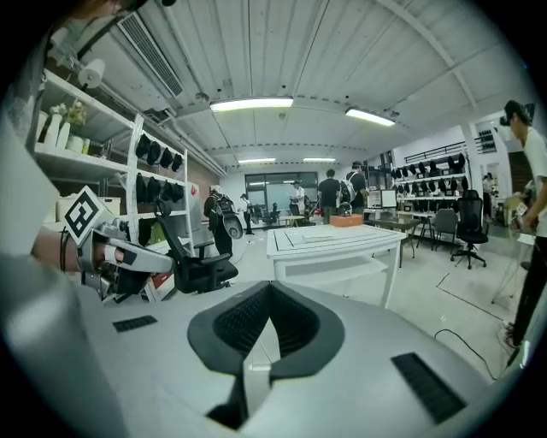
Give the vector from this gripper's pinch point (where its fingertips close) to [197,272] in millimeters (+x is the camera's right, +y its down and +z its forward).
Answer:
(-627, 405, 840)

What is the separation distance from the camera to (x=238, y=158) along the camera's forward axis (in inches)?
171.75

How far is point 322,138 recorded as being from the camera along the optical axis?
3329 millimetres

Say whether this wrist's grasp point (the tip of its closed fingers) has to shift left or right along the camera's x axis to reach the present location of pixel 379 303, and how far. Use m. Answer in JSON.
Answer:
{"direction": "right", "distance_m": 1.071}

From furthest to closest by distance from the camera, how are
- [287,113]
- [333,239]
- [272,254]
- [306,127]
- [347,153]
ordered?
[347,153] → [306,127] → [287,113] → [333,239] → [272,254]

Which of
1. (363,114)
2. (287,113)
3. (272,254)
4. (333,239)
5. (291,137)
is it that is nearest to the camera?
(272,254)

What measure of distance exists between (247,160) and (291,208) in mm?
2255

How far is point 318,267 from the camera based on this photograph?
0.794 meters

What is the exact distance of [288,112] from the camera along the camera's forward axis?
219.1 centimetres

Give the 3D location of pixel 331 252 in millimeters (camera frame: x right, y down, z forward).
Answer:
(256, 153, 530)

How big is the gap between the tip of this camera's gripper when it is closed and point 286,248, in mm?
500

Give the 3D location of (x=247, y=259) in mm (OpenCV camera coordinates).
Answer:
(-508, 817, 2435)

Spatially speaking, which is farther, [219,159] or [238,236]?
[219,159]

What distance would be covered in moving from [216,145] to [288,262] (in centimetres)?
394.3

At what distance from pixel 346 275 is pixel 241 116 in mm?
3072

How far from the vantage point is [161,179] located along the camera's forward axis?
1183 millimetres

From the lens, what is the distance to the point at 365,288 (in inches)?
47.46

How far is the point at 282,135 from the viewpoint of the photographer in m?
3.164

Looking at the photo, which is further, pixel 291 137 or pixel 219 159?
pixel 219 159

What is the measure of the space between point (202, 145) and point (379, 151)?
599.6cm

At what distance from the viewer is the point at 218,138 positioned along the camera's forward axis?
290.1 centimetres

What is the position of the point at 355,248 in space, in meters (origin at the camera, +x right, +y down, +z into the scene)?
(0.381, 0.142, 0.534)

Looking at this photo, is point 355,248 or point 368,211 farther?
point 368,211

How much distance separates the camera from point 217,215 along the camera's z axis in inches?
87.38

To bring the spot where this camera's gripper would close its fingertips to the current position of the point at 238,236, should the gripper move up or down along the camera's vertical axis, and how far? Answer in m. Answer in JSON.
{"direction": "down", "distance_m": 0.265}

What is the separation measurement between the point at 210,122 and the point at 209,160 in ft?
4.606

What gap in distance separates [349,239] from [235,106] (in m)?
2.174
